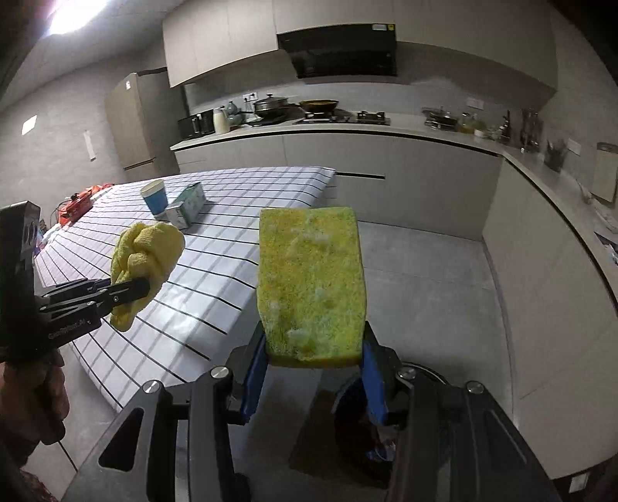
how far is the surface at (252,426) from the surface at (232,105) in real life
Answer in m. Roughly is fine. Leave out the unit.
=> 2.5
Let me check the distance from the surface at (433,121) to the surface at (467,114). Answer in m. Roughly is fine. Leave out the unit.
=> 0.3
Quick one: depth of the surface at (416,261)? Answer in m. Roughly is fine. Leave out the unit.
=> 1.5
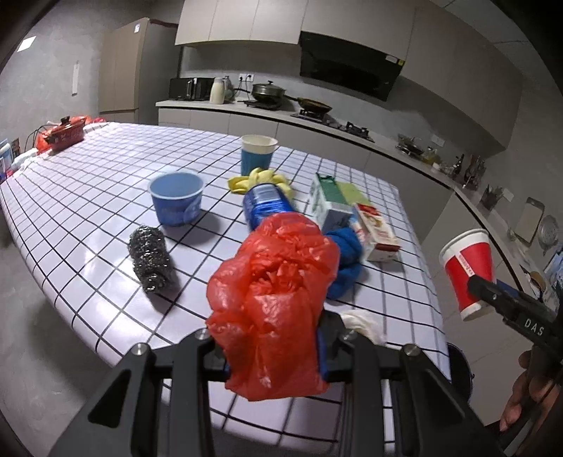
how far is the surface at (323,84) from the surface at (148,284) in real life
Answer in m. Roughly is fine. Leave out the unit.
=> 2.2
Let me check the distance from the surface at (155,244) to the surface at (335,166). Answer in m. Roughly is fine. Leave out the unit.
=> 0.5
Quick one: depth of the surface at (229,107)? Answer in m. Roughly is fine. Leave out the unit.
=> 1.5
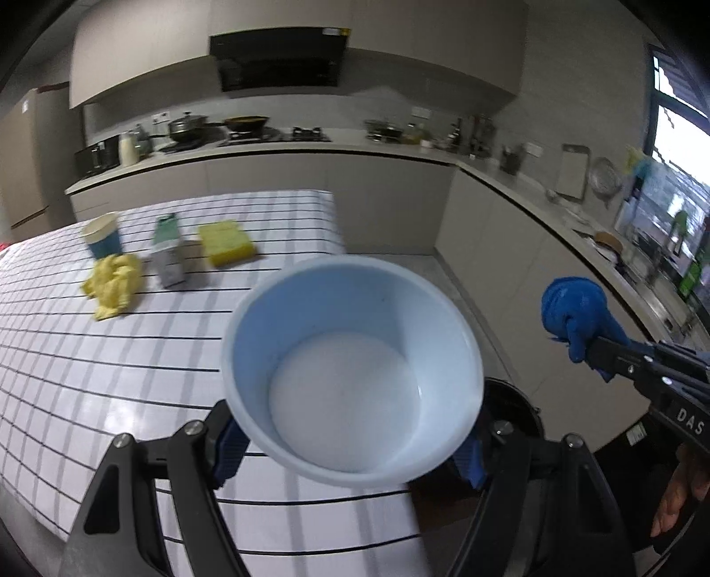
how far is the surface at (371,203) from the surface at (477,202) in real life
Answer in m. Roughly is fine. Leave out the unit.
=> 0.7
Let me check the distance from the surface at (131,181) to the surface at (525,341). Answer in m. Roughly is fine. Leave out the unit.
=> 2.5
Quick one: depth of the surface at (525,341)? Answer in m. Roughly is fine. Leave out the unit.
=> 1.1
